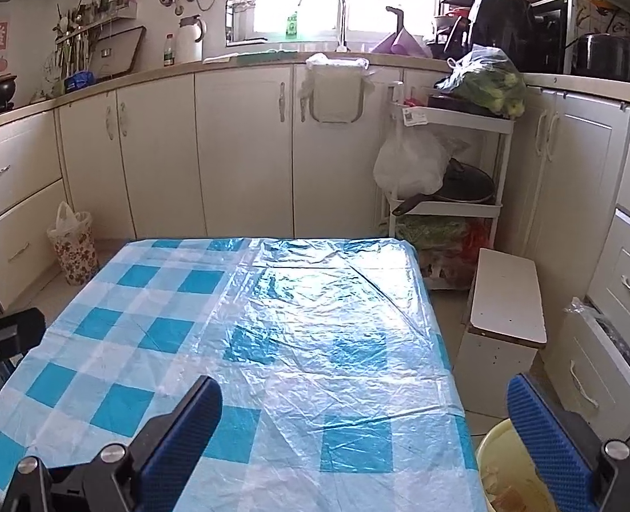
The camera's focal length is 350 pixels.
pixel (595,83) camera range: 51.7 centimeters
pixel (252,188) camera range: 129.0 centimeters
pixel (138,457) camera range: 6.7 centimeters
pixel (236,306) camera range: 41.8 centimeters
pixel (411,403) camera range: 27.4 centimeters
pixel (359,451) camera range: 23.7 centimeters
